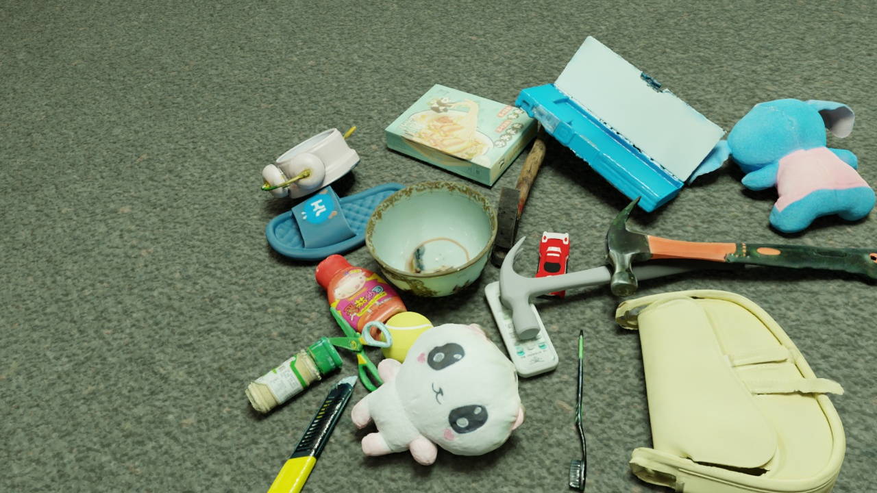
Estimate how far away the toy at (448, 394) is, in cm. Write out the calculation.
Edges: (351, 410), (524, 409)
Real size ≈ 18.0 cm
Apparent size = √((524 − 351)² + (410 − 409)²) = 173 px
Focal length ≈ 630 px
Depth = focal length × real size ÷ apparent size = 630 × 18.0 ÷ 173 = 65.5 cm
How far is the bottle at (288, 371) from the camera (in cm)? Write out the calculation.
Edges: (250, 403), (336, 349)
Real size ≈ 11.6 cm
Apparent size = √((336 − 250)² + (403 − 349)²) = 102 px
Depth = focal length × real size ÷ apparent size = 630 × 11.6 ÷ 102 = 71.6 cm
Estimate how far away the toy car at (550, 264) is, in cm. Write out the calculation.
Edges: (555, 232), (549, 295)
Real size ≈ 8.0 cm
Apparent size = √((555 − 549)² + (295 − 232)²) = 63 px
Depth = focal length × real size ÷ apparent size = 630 × 8.0 ÷ 63 = 80.0 cm
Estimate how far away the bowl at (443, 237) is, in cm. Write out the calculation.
Edges: (365, 234), (496, 234)
Real size ≈ 16.4 cm
Apparent size = 496 − 365 = 131 px
Depth = focal length × real size ÷ apparent size = 630 × 16.4 ÷ 131 = 78.9 cm
